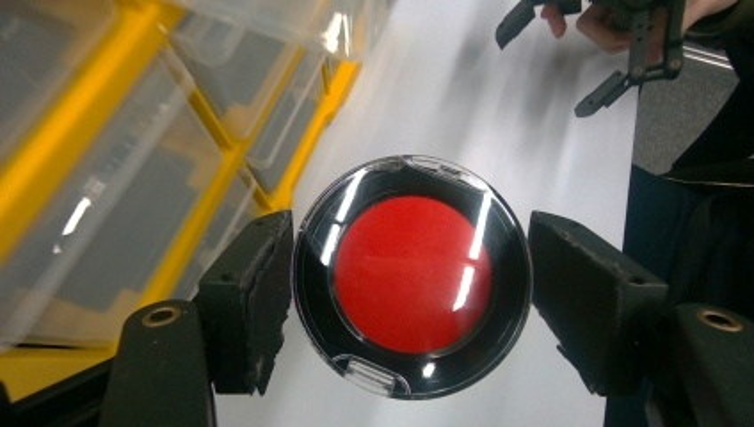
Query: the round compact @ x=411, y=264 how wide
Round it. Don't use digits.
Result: five centimetres
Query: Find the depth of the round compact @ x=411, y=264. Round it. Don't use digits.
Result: nine centimetres
